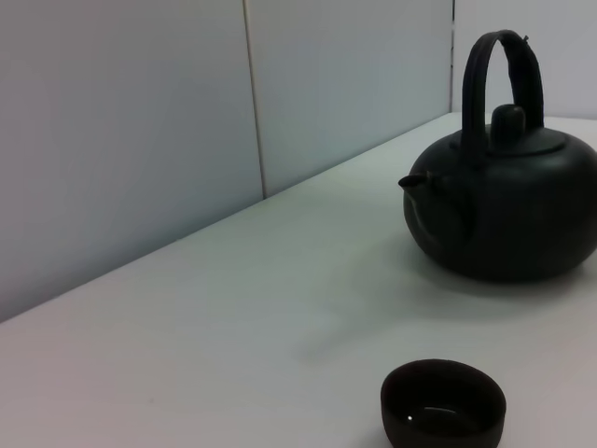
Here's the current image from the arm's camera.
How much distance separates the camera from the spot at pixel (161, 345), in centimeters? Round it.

Approx. 35 cm.

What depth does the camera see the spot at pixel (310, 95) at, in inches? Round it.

Approx. 23 in.

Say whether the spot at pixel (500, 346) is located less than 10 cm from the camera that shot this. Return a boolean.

False

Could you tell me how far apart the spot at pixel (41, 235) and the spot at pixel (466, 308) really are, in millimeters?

Approx. 297 mm.

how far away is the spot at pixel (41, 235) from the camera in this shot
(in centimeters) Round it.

Approx. 41 cm.

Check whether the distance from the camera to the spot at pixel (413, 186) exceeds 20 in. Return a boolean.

False

